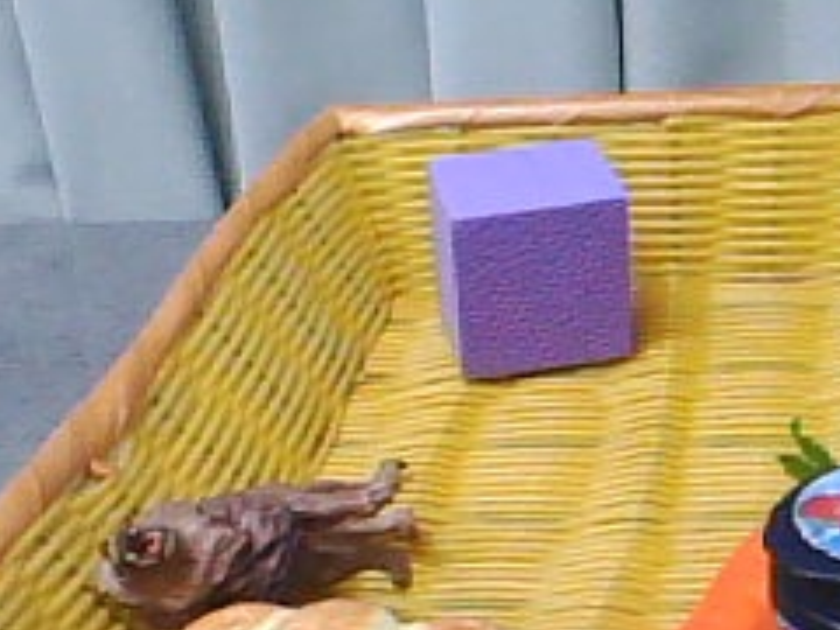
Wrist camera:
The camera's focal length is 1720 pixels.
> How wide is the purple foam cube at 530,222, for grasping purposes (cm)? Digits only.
6.4
